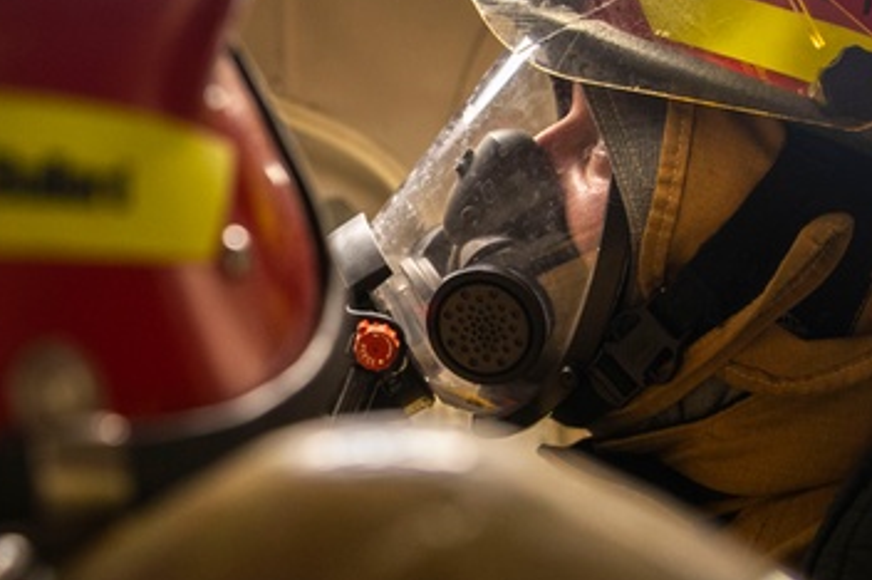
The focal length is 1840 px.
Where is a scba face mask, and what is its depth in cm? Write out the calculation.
Pixel: (504, 244)
Opposite edges: (474, 412), (528, 45)
Span in the image = sqrt((528 - 474)^2 + (412 - 45)^2) = 371 px
True span ≈ 16.6 cm
Distance = focal length * true span / span in the image = 1840 * 16.6 / 371 = 82.3 cm
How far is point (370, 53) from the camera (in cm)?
210.1
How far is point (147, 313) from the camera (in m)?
0.393
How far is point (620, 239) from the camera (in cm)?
79.8
